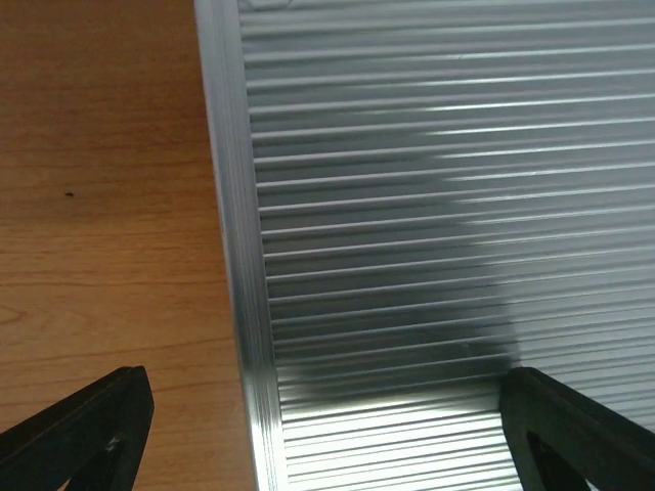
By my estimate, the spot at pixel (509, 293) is 9.3 cm from the camera.
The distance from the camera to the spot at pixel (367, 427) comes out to 9.7 cm.
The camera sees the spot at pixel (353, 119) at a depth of 8.1 cm.
